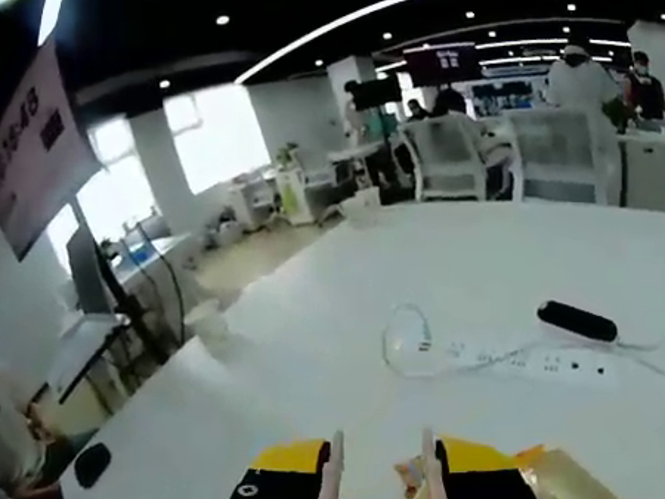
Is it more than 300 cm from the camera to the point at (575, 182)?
no
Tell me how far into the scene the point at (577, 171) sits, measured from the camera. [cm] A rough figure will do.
113 cm or so.
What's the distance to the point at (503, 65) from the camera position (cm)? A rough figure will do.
482 cm from the camera.
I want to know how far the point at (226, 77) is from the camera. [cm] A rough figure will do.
Looks like 476 cm.
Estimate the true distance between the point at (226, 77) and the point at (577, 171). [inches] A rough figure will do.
Straight line: 215 in.
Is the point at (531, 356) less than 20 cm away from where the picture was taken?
no
